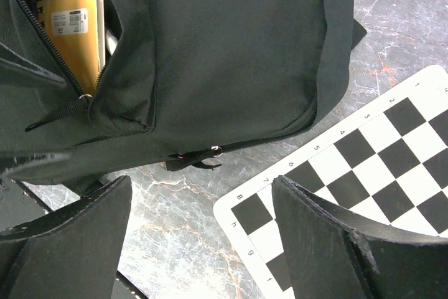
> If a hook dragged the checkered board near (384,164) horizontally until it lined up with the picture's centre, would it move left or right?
left
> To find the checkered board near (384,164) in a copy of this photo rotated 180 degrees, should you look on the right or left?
left
